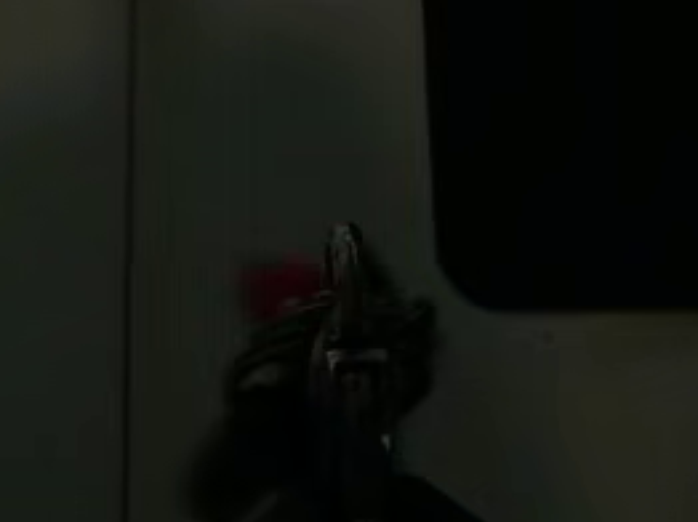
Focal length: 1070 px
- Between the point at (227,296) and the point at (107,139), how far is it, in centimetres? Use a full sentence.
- In the real scene, the point at (107,139) and the point at (227,296) are separated by 13.5 cm, point to point.
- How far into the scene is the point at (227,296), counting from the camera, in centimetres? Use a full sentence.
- The camera is separated from the point at (227,296) by 69.0 cm.
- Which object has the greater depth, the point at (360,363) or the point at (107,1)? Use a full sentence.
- Of the point at (360,363) and the point at (107,1), the more distant from the viewpoint is the point at (107,1).
